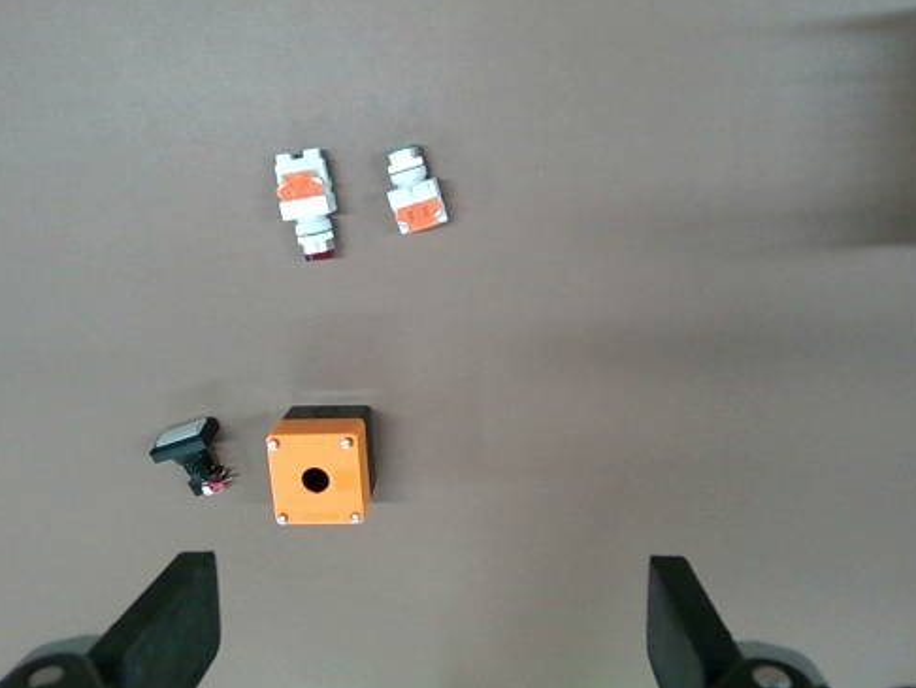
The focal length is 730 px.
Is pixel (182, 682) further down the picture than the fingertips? yes
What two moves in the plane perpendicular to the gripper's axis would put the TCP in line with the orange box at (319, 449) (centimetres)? left 11.4, then down 7.2
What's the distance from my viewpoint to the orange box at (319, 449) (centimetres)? 56.6
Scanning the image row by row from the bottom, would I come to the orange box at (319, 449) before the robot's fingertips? no
